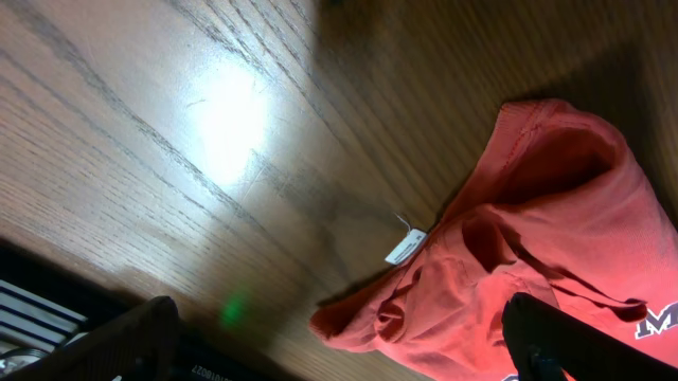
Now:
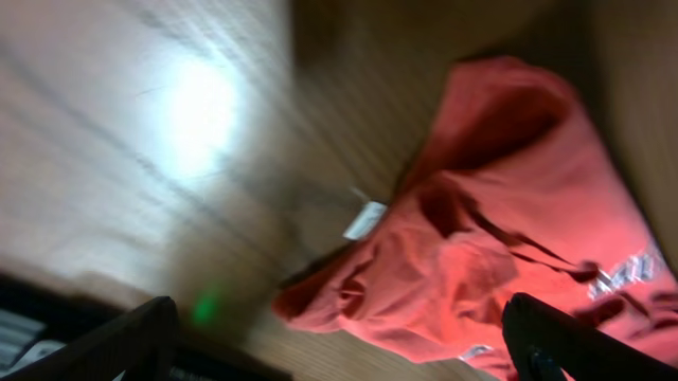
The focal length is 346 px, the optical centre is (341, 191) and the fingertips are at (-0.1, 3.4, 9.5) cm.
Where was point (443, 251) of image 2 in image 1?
[482, 280]
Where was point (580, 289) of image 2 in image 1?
[625, 328]
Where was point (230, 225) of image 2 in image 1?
[267, 232]
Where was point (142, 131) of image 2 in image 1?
[192, 138]
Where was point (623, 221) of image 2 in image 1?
[673, 262]
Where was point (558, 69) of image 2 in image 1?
[610, 117]
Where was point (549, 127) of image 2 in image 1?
[598, 173]
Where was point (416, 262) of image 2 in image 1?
[456, 291]
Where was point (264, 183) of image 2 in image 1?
[304, 192]
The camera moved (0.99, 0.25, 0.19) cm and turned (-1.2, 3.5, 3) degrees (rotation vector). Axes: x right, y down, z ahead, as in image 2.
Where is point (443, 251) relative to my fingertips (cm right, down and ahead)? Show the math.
Same point in image 1: (482, 280)
Lens distortion: small, but the point shifts too little to triangulate reliably
Depth by eye ≈ 19.3 cm
Right of the camera = (x - centre x) × depth / focal length = (443 - 341) × 19.3 / 346 = 5.7 cm
Down from the camera = (y - centre y) × depth / focal length = (251 - 191) × 19.3 / 346 = 3.3 cm
Offset = (right, down, depth) - fingertips = (5.7, 3.3, 19.3) - (-0.1, 3.4, 9.5) = (5.8, -0.1, 9.8) cm
Between the fingers? no
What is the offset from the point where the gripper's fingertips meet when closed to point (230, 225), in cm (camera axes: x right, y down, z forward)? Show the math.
Same point in image 1: (267, 232)
Lens distortion: small
Without the rotation = (267, 232) rotated by (1.2, -3.5, -3) degrees = (247, 230)
Shift in x = 247 - 230 = 17 px
Pixels from centre = 247 - 341 = -94 px
Depth = (focal length × move right - pixels from centre × move ahead) / shift = (346 × 0.99 - (-94) × 0.19) / 17 = (342.54 - (-17.86)) / 17 = 360.4 / 17 = 21.2 cm
Right of the camera = (x - centre x) × depth / focal length = (230 - 341) × 21.2 / 346 = -6.8 cm
Down from the camera = (y - centre y) × depth / focal length = (225 - 191) × 21.2 / 346 = 2.1 cm
Offset = (right, down, depth) - fingertips = (-6.8, 2.1, 21.2) - (-0.1, 3.4, 9.5) = (-6.7, -1.3, 11.7) cm
Between the fingers? no
